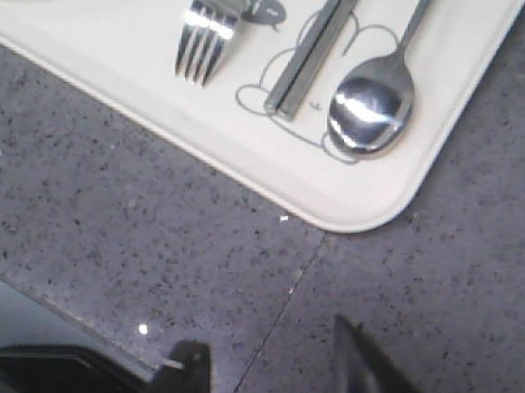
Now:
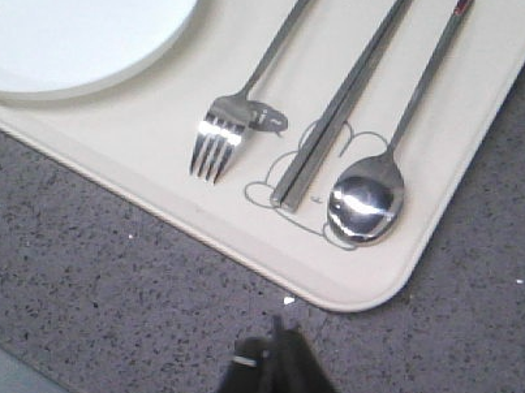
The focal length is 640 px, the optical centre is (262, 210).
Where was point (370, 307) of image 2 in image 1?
[371, 228]
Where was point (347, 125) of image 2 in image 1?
[352, 17]
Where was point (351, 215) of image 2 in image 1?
[353, 124]
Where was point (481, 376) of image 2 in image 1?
[484, 299]
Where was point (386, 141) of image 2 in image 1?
[396, 36]
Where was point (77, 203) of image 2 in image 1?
[51, 107]
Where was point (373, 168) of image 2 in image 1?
[380, 69]
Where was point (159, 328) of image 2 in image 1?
[146, 247]
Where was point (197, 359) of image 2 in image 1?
[186, 280]
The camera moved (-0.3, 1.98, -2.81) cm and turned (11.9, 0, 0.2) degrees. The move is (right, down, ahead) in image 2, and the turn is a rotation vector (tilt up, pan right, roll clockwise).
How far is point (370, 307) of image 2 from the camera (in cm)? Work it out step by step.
Match in image 1: (371, 228)
Lens distortion: small
Corrected for the turn = (371, 228) rotated by (-11.9, 0, -0.2) degrees = (374, 363)
Disparity in y = 363 - 307 = 56 px
Pixels from centre = 363 - 210 = 153 px
Depth = (focal length × move down - pixels from centre × move ahead) / disparity = (640 × 1.98 - 153 × (-2.81)) / 56 = (1267.2 - (-429.93)) / 56 = 1697.13 / 56 = 30.3 cm
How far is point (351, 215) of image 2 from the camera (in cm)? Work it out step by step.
Match in image 1: (353, 124)
Lens distortion: small
Corrected for the turn = (353, 124) rotated by (-11.9, 0, -0.2) degrees = (352, 257)
Disparity in y = 257 - 215 = 42 px
Pixels from centre = 257 - 210 = 47 px
Depth = (focal length × move down - pixels from centre × move ahead) / disparity = (640 × 1.98 - 47 × (-2.81)) / 42 = (1267.2 - (-132.07)) / 42 = 1399.27 / 42 = 33.3 cm
